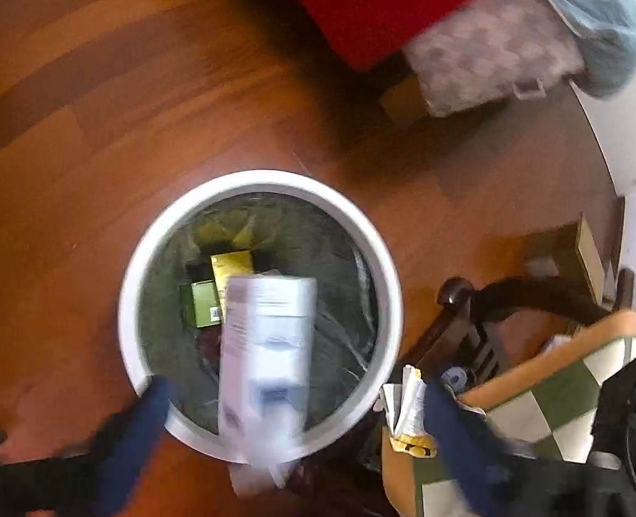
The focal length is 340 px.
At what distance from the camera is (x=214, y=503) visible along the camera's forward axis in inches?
17.39

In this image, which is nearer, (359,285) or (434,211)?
(359,285)

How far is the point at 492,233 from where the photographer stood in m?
0.83

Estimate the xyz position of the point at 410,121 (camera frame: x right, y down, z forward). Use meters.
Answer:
(0.204, -0.300, 0.684)

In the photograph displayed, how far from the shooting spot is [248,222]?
13.21 inches

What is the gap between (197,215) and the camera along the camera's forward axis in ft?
0.84

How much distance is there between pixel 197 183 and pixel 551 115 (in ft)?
5.33

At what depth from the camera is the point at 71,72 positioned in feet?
1.36

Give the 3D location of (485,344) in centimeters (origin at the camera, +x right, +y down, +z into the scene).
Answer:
(37.4, 18.2, 67.3)

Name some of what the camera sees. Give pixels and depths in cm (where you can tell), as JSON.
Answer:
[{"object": "dark wooden chair", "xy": [502, 305], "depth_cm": 58.9}, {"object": "white carton", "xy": [266, 351]}, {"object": "white round trash bin", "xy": [380, 262], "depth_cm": 30.9}]

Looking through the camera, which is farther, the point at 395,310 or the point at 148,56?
the point at 148,56

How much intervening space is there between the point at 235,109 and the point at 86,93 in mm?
271

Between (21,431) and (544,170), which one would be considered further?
(544,170)

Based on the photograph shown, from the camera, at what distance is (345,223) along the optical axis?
0.31m

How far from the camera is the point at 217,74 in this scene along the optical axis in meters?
0.54

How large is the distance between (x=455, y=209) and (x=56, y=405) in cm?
88.8

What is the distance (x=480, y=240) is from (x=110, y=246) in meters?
0.81

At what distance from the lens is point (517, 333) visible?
838mm
